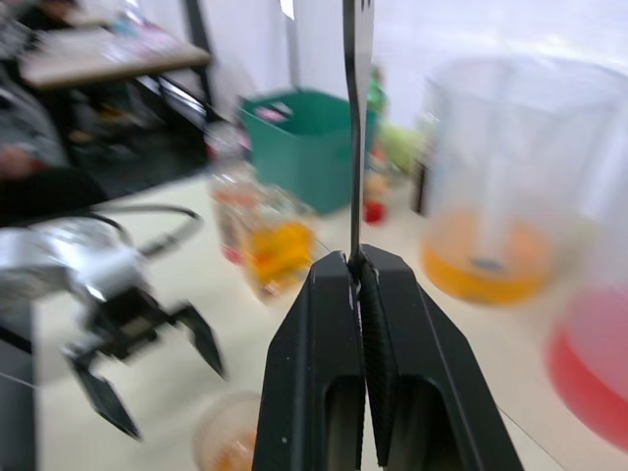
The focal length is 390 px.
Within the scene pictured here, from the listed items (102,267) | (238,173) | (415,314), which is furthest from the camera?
(238,173)

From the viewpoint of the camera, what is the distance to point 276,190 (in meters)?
0.46

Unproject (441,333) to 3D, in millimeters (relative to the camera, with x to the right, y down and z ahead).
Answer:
(22, 17, 65)

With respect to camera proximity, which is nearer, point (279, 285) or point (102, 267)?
point (102, 267)

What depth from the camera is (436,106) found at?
0.45m

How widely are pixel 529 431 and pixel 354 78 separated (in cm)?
40.5

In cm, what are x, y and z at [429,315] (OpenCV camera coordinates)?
(2.0, 1.5, 6.8)

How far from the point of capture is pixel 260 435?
0.06 meters

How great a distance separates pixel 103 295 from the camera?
303mm

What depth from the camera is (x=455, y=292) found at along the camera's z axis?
19.55 inches

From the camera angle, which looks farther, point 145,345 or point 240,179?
point 240,179

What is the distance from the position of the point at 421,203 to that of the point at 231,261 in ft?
1.06

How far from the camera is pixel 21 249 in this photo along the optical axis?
324 mm

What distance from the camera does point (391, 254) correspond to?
0.09 m

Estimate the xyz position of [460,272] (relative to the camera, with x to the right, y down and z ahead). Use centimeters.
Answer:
(18.3, 5.1, 47.9)

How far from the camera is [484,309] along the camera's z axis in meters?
0.49

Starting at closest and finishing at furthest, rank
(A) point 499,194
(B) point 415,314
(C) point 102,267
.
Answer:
(B) point 415,314 < (C) point 102,267 < (A) point 499,194

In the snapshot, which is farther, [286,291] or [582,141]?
[286,291]

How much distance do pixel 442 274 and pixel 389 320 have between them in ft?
1.52

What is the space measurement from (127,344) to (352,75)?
12.24 inches

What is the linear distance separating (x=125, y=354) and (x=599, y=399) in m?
0.41

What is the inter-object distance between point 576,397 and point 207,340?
34.3cm

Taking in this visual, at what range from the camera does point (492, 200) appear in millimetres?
416
